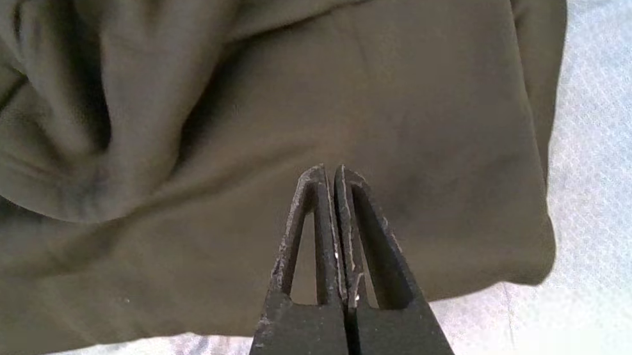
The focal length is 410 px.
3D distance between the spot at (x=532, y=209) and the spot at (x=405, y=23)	16 cm
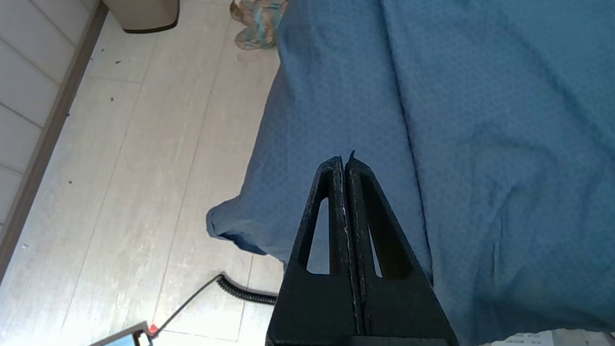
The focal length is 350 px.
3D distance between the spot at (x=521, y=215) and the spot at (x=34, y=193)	118 cm
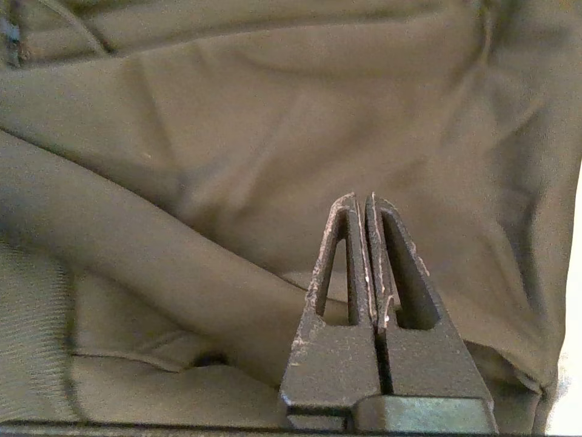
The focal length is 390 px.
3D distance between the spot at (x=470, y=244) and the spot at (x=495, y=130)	7 cm
